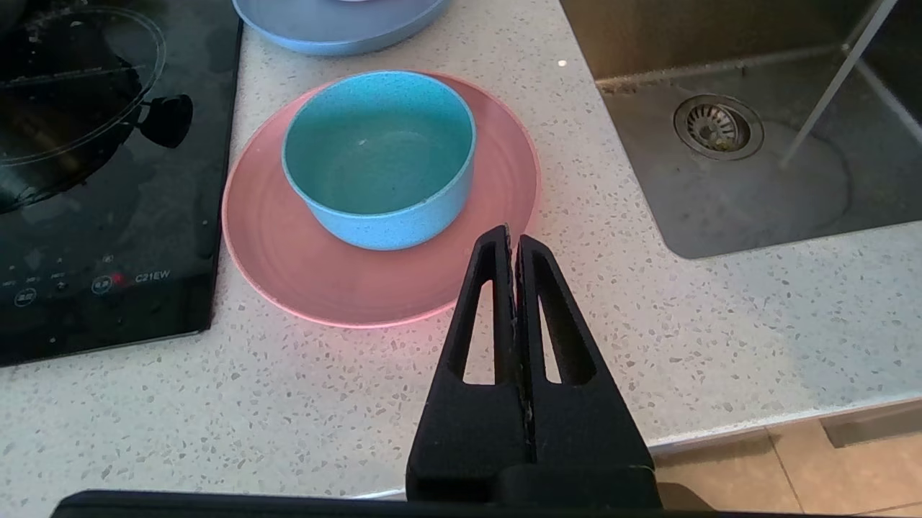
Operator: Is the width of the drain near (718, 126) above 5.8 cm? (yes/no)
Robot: Yes
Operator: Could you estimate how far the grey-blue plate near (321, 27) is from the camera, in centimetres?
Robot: 34.4 cm
